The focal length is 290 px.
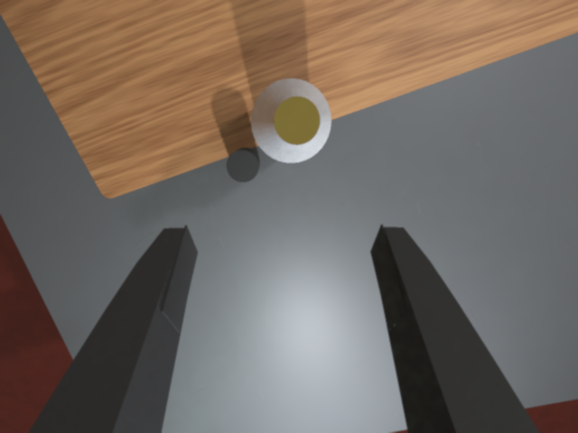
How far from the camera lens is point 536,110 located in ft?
1.25

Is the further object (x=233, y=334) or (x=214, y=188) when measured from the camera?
(x=233, y=334)

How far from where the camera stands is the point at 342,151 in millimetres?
385

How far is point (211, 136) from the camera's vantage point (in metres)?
0.37

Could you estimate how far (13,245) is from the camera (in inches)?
40.95

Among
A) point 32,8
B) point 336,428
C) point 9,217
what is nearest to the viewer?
point 32,8

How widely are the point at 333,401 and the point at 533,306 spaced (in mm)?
375

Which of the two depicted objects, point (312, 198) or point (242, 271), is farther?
point (242, 271)

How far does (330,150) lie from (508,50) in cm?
24.8

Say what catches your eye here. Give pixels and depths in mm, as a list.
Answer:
- bottle [291,120]: 186 mm
- cylinder [243,164]: 339 mm

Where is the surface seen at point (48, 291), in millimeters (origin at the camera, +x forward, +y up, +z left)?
(422, -110, 352)

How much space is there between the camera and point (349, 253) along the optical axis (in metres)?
0.43

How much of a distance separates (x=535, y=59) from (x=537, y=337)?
447 mm

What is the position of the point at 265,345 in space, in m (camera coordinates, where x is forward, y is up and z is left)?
(0.471, -0.210, 0.039)

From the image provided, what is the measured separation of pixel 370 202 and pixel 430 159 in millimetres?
98

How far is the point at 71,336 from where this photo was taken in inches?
17.59

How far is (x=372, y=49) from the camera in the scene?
0.35 meters

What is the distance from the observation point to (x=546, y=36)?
0.36 m
